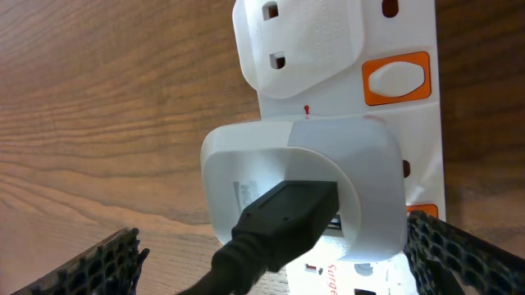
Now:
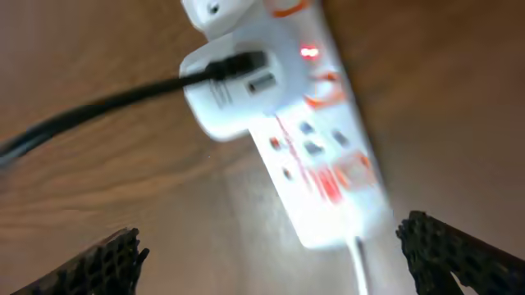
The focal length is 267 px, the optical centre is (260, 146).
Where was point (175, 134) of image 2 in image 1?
[192, 180]
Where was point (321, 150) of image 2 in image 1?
out of view
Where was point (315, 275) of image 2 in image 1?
out of view
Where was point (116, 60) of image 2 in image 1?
[149, 73]
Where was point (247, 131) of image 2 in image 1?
hidden
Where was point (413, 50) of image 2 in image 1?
out of view
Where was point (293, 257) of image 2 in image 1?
out of view
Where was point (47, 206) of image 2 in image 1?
[51, 194]
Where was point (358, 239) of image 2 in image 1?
out of view
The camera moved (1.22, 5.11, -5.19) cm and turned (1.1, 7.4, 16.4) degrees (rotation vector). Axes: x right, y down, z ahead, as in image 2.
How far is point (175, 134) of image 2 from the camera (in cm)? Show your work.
Match in image 1: (192, 180)
Lens distortion: small
Without the rotation = (192, 180) rotated by (-1.1, -7.4, -16.4) degrees = (168, 210)
Parallax in y = 210 - 134 = 76 px
Pixels from centre = 210 - 146 = 64 px
Depth = (focal length × move down - pixels from centre × move ahead) / parallax = (267 × 5.11 - 64 × (-5.19)) / 76 = (1364.37 - (-332.16)) / 76 = 1696.53 / 76 = 22.3 cm
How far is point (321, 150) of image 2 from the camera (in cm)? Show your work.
Match in image 1: out of view, so can't triangulate
Depth by eye ≈ 17.2 cm
